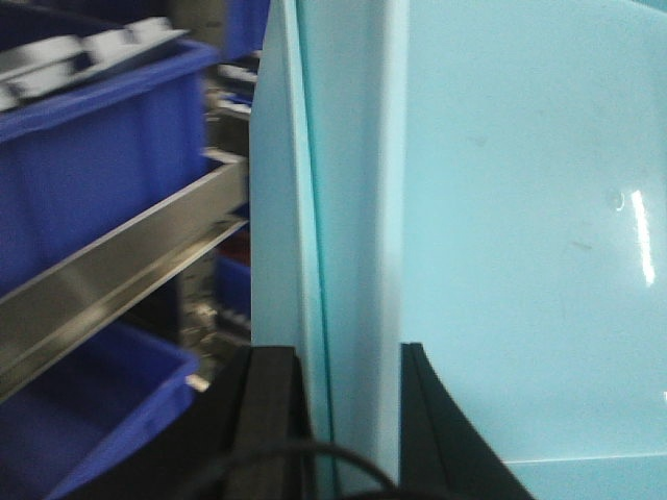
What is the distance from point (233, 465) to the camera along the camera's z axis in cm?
7.4

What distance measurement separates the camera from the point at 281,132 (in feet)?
0.509

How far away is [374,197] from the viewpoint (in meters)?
0.105

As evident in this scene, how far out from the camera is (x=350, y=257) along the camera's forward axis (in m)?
0.111

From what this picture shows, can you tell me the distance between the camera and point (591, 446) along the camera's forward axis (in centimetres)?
22.3

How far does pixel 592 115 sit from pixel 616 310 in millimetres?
89

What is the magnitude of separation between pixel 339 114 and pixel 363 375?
0.194 feet

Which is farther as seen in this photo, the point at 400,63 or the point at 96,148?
the point at 96,148

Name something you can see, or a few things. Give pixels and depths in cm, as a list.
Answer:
- pale bin (521,208): 22.7 cm

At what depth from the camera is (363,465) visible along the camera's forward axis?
0.100m

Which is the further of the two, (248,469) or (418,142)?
(418,142)

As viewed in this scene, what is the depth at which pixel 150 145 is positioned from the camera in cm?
54.3

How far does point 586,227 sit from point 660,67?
0.304ft

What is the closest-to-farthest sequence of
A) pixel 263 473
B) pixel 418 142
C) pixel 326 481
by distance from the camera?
pixel 263 473 < pixel 326 481 < pixel 418 142

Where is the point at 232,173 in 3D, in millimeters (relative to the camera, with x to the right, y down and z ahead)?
(-114, -70, 661)

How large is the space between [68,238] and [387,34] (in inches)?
18.26

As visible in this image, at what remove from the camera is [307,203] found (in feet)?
0.426

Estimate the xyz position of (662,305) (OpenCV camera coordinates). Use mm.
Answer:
(158, 36, 240)
